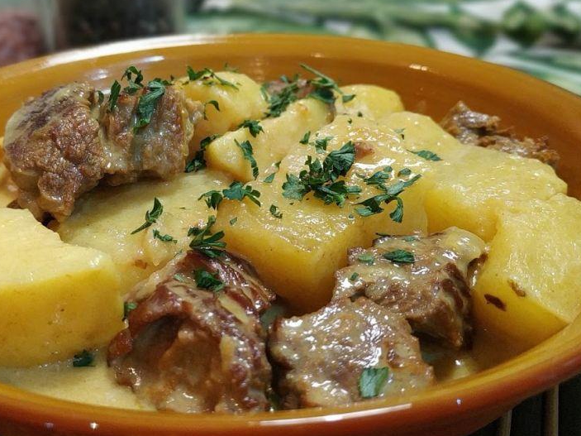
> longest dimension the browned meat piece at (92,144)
5.2 centimetres.
